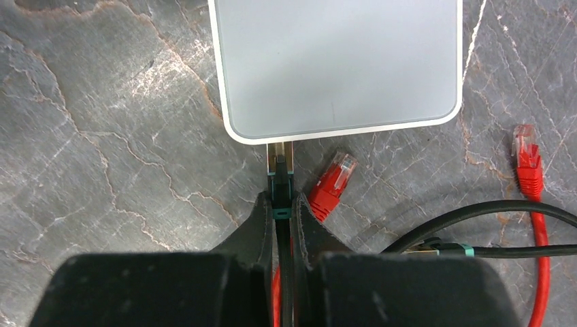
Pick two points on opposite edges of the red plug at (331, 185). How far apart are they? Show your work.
Real span ≈ 1.3 cm
Edge pixels: (320, 178), (341, 192)
Apparent span = √((341 − 320)² + (192 − 178)²) = 25 px
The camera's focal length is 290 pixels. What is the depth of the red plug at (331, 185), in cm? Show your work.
Distance = focal length × real span / apparent span = 290 × 1.3 / 25 = 15.1 cm
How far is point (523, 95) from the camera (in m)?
0.165
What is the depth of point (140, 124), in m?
0.136
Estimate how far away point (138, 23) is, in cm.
12.7
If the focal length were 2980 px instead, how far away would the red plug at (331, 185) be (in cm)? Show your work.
Distance = focal length × real span / apparent span = 2980 × 1.3 / 25 = 155.0 cm
